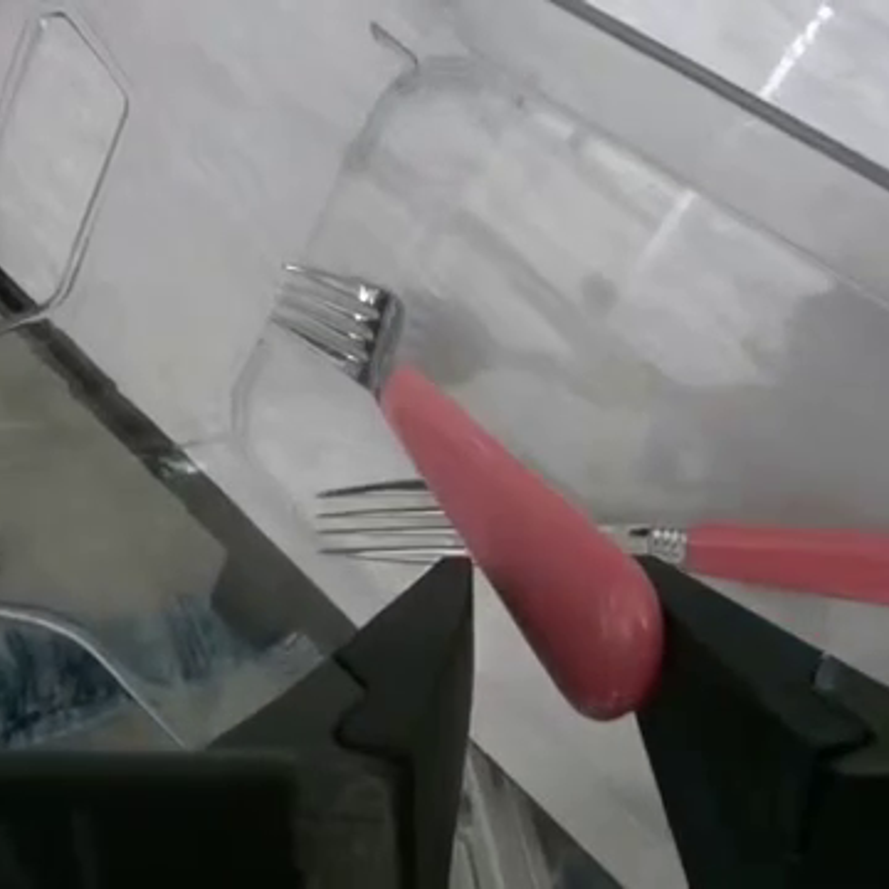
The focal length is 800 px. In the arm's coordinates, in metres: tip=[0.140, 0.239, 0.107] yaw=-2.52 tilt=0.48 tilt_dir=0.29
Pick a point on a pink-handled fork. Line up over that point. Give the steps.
Pink-handled fork: at (502, 505)
Spot straight below the gripper: (544, 584)
Error right in the picture ~ -0.008 m
Error up in the picture ~ 0.009 m
Picture right, in the arm's axes = (cos(yaw), sin(yaw)) = (cos(-2.52), sin(-2.52)) = (-0.813, -0.582)
Picture up, in the arm's axes = (-sin(yaw), cos(yaw)) = (0.582, -0.813)
Move = error right * picture right + error up * picture up = -0.008 * (-0.813, -0.582) + 0.009 * (0.582, -0.813) = (0.012, -0.003) m
Goal = tip + move = (0.140, 0.239) + (0.012, -0.003) = (0.152, 0.236) m
Distance to move = sqrt(0.012**2 + (-0.003)**2) = 0.012 m
Already lined up (within 0.02 m)? 0.012 < 0.02, so yes
